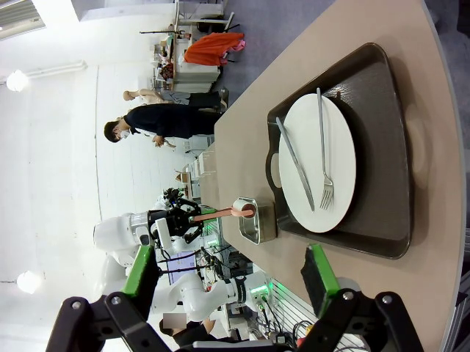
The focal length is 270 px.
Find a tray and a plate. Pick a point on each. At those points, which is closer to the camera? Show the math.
Tray: pixel (358, 83), depth ≈ 36.7 cm
Plate: pixel (302, 121), depth ≈ 50.5 cm
Depths: 36.7 < 50.5
Closer to the camera: tray
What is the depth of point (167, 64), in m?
3.64
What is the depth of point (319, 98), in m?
0.43
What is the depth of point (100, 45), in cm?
342.8
